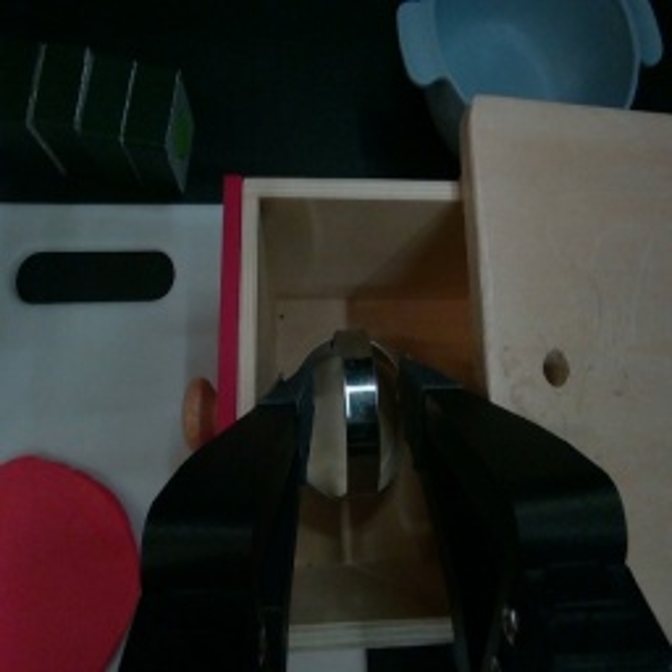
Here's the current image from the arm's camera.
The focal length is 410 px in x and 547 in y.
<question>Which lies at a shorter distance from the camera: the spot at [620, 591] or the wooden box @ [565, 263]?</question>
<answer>the spot at [620, 591]</answer>
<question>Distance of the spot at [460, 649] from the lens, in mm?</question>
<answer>102 mm</answer>
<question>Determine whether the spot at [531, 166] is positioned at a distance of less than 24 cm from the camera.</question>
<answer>yes</answer>
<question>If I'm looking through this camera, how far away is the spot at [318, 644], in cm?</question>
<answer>10.6 cm</answer>
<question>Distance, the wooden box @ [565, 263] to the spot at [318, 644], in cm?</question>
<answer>10.7 cm</answer>
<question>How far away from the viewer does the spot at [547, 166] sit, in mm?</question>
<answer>127 mm</answer>
